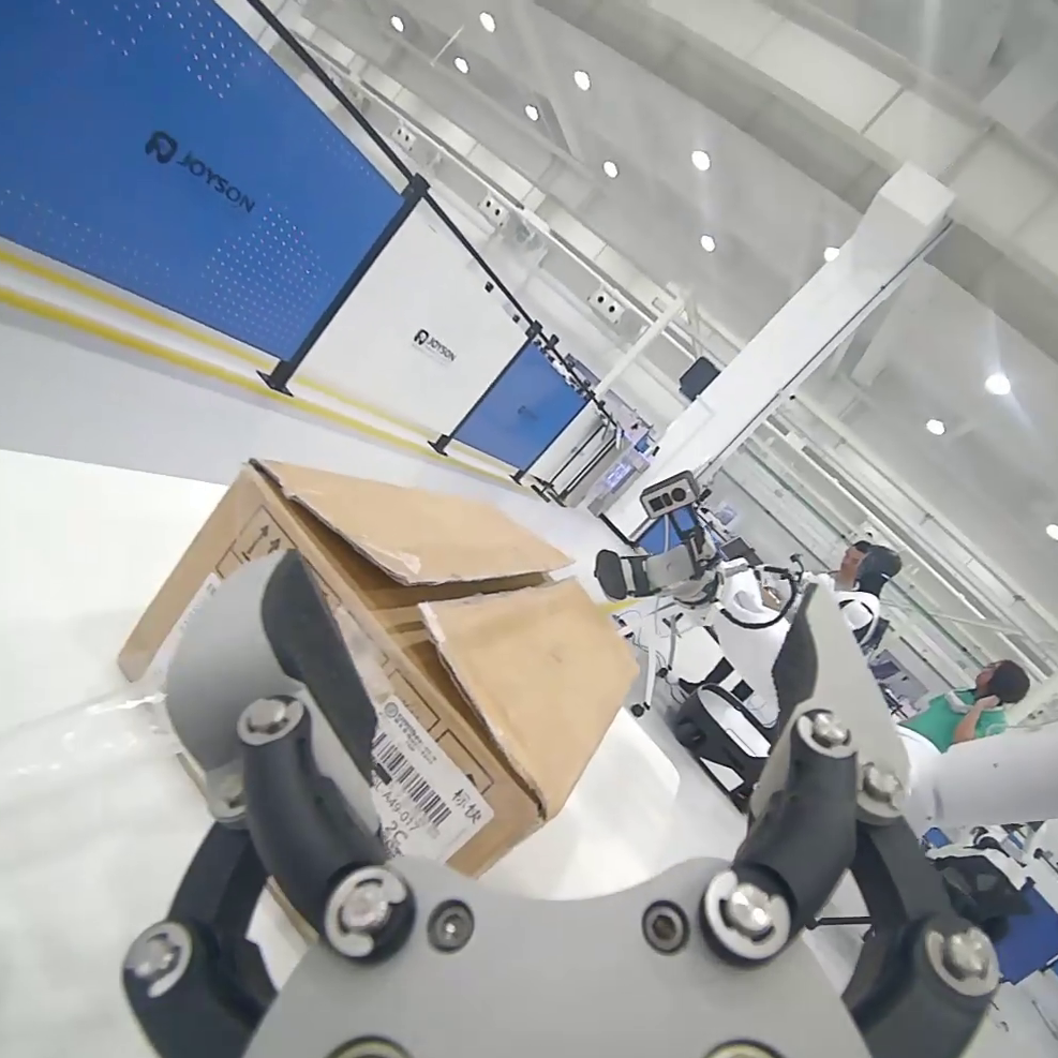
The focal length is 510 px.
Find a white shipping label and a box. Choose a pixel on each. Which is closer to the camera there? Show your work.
White shipping label: at (431, 807), depth ≈ 24.4 cm
Box: at (497, 677), depth ≈ 27.5 cm
Depths: 24.4 < 27.5
Closer to the camera: white shipping label
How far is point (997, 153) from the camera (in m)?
3.484
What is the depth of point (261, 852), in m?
0.067
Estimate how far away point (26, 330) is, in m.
1.397
